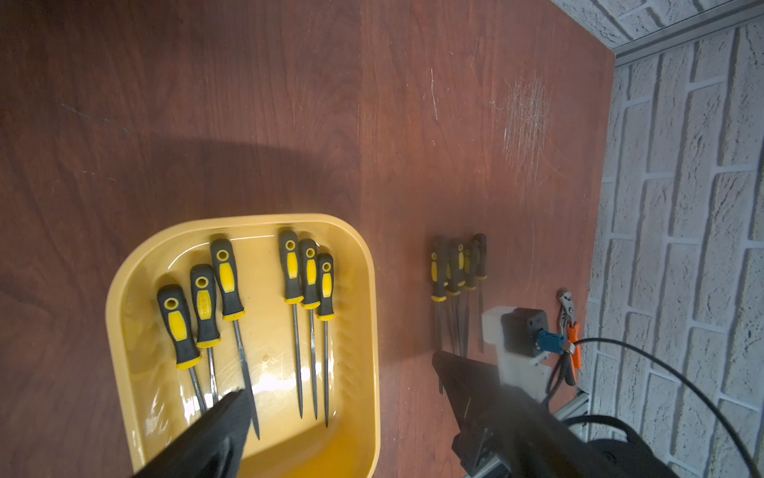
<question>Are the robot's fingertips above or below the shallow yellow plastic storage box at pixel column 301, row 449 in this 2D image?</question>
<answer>above</answer>
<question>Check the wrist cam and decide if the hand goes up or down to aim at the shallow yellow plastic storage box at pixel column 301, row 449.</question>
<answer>down</answer>
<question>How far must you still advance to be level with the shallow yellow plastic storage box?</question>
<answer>9.0 cm</answer>
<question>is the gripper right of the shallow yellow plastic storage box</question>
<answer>yes</answer>
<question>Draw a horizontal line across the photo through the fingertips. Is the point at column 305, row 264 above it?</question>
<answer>yes</answer>
